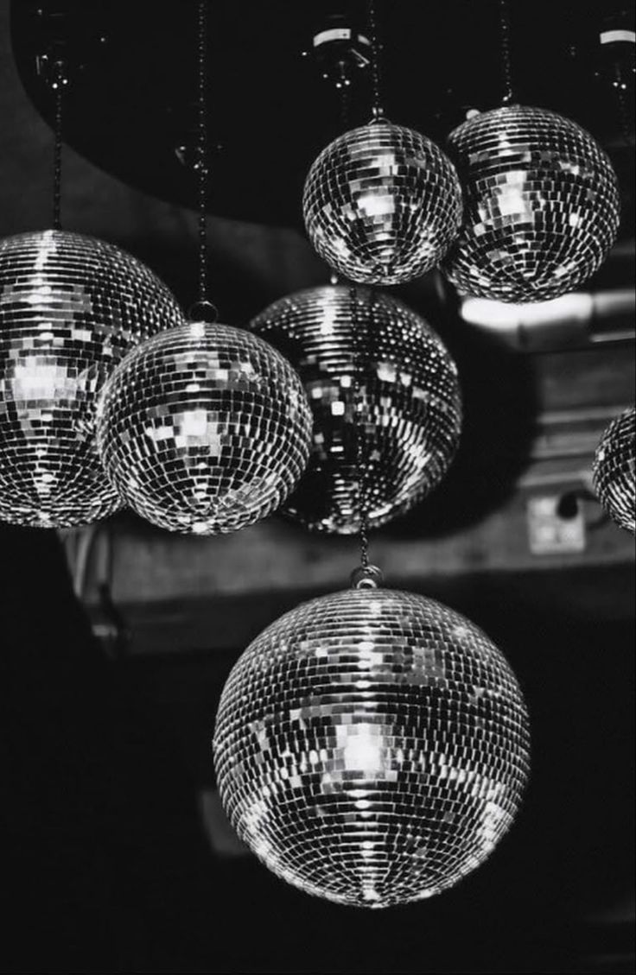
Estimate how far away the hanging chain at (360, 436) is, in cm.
249.5
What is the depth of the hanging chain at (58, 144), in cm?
271.3
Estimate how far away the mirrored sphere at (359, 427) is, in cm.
251.7
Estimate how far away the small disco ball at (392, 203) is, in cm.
234.1
